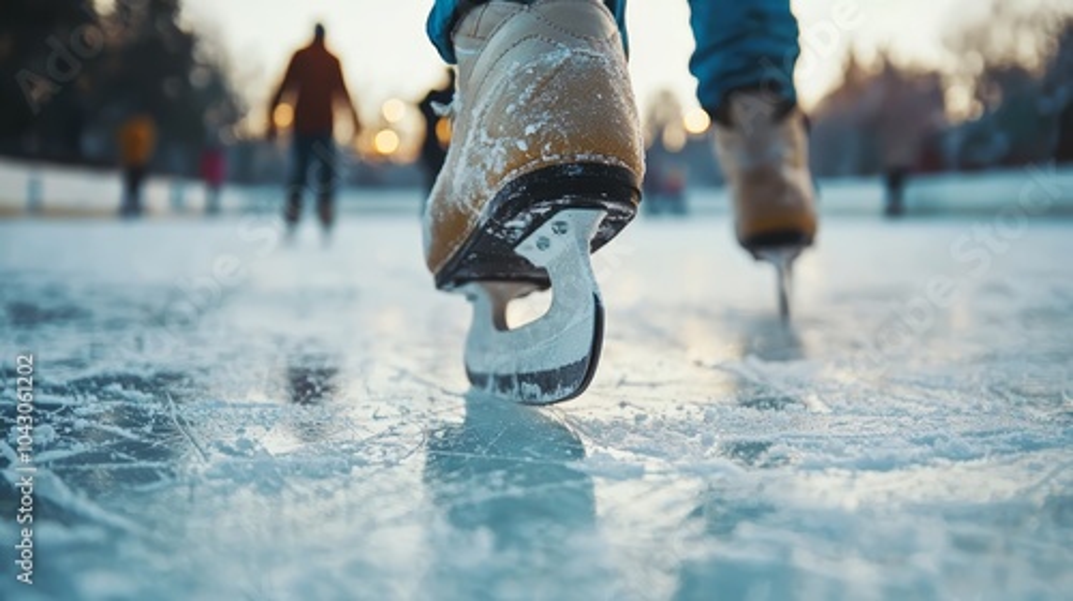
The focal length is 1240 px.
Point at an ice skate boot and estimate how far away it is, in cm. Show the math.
Pixel: (769, 181)
Endpoints: (752, 91), (788, 316)
Size in pixels = √((788 - 752)² + (316 - 91)²) = 228 px
Physical size ≈ 23.0 cm
Depth = focal length · physical size / size in pixels = 1240 · 23.0 / 228 = 125.1 cm
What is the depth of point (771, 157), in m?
1.25
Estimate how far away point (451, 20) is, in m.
0.89
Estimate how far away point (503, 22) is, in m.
0.85
